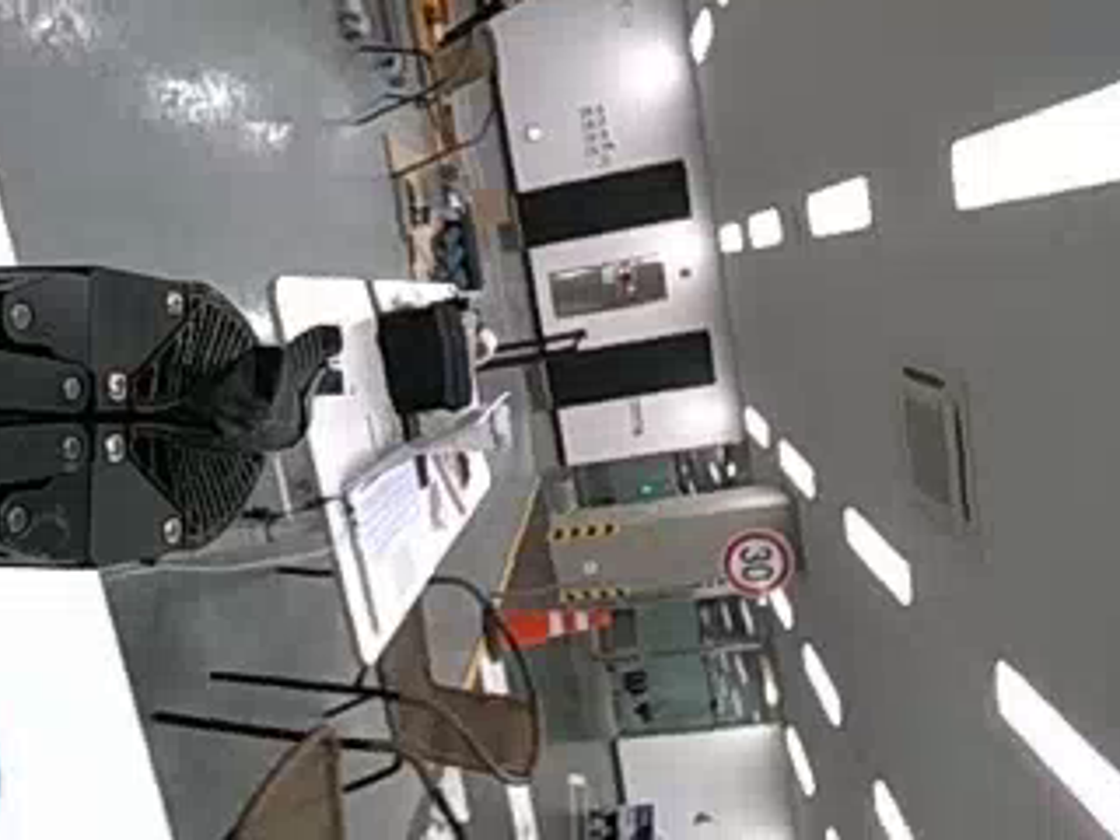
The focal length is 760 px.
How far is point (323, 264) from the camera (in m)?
3.219
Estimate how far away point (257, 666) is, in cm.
216.8
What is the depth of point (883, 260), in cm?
421.2
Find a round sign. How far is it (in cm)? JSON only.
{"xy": [757, 551], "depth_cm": 508.8}
